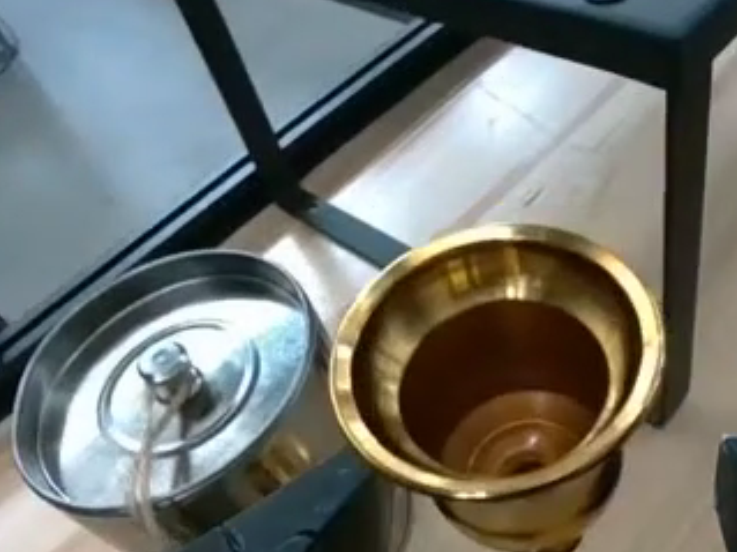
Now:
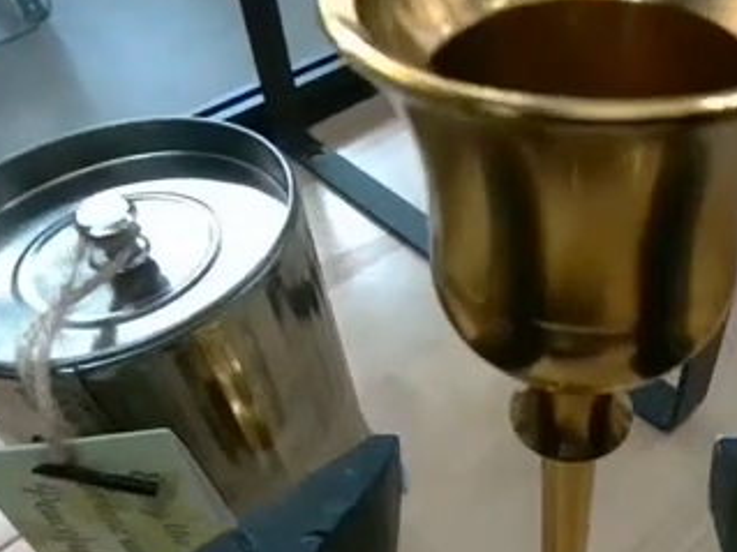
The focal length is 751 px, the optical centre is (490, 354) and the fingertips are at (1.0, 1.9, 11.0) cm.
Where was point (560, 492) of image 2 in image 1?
out of view
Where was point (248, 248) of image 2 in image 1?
[282, 360]
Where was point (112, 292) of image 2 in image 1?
[179, 419]
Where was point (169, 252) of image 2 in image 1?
[218, 374]
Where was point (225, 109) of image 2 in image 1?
[224, 181]
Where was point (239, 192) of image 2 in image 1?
[261, 308]
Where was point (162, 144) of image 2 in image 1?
[186, 274]
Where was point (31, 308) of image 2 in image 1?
[122, 449]
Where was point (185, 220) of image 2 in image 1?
[224, 343]
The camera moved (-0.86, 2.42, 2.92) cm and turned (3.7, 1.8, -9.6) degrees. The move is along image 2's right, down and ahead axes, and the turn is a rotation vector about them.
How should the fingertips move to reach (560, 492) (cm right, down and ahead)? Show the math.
Same point in image 1: out of view, so can't triangulate
Depth by eye ≈ 8.7 cm
Right of the camera = (x − centre x) × depth / focal length = (560 − 490) × 8.7 / 751 = 0.8 cm
Down from the camera = (y − centre y) × depth / focal length = (492 − 354) × 8.7 / 751 = 1.6 cm
Offset = (right, down, depth) − fingertips = (0.8, 1.6, 8.7) − (1.0, 1.9, 11.0) = (-0.2, -0.3, -2.3) cm
Between the fingers? maybe
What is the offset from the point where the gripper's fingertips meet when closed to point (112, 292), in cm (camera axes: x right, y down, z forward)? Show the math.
Same point in image 1: (179, 419)
Lens distortion: small
With the camera's turn undone = (179, 419) rotated by (-3.7, -1.8, 9.6) degrees = (139, 413)
Shift in y = 413 − 292 = 121 px
Pixels from centre = 413 − 354 = 59 px
Depth = (focal length × move down − pixels from centre × move ahead) / shift = (751 × 2.42 − 59 × 2.92) / 121 = (1817.42 − 172.28) / 121 = 1645.14 / 121 = 13.6 cm
Right of the camera = (x − centre x) × depth / focal length = (112 − 490) × 13.6 / 751 = -6.8 cm
Down from the camera = (y − centre y) × depth / focal length = (292 − 354) × 13.6 / 751 = -1.1 cm
Offset = (right, down, depth) − fingertips = (-6.8, -1.1, 13.6) − (1.0, 1.9, 11.0) = (-7.8, -3.0, 2.6) cm
Between the fingers? no
